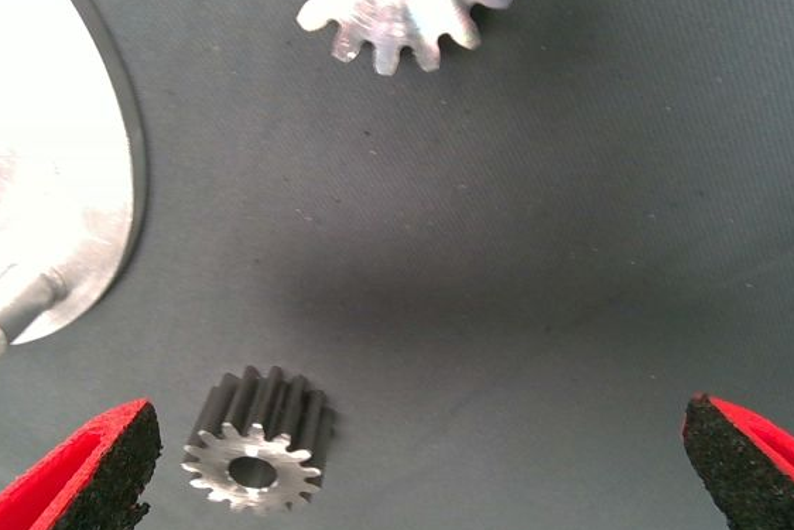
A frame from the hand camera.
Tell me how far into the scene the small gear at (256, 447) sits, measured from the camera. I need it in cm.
15.5
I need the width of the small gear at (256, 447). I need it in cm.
3.9
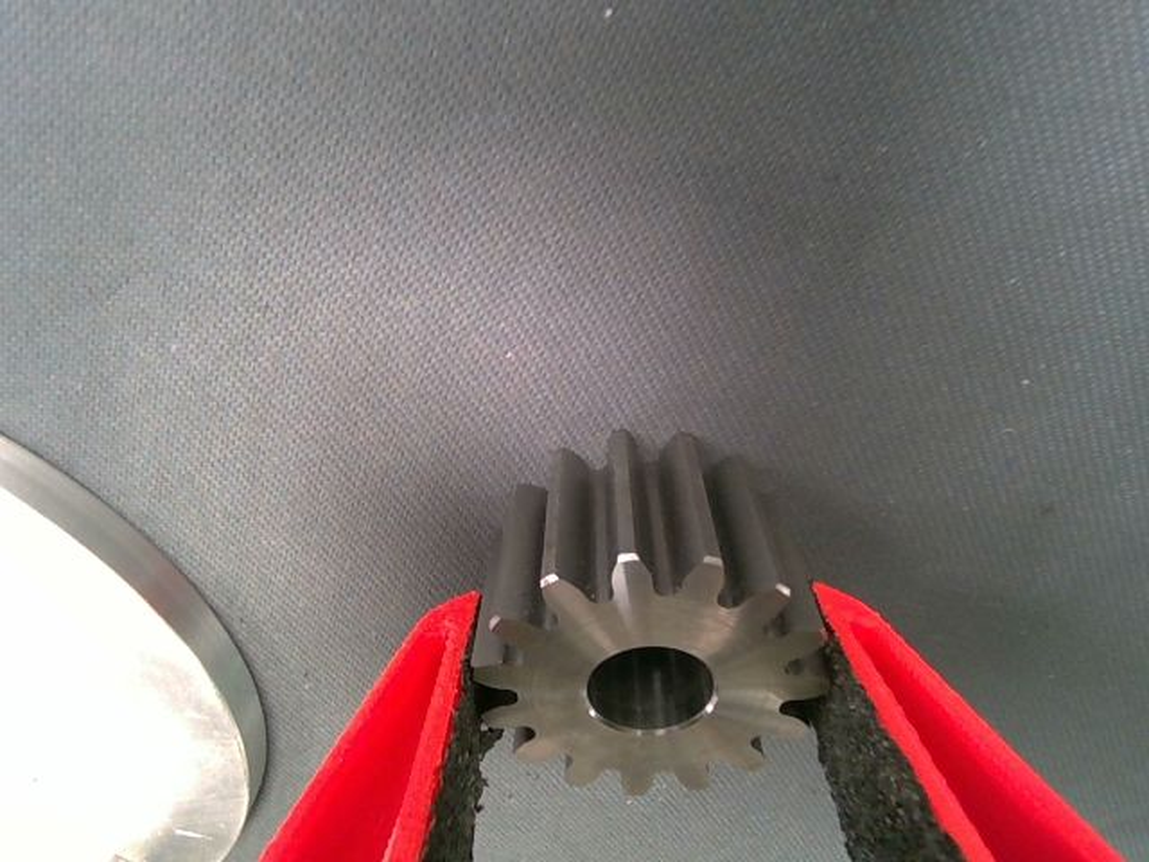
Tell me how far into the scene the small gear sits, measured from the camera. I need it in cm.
7.5
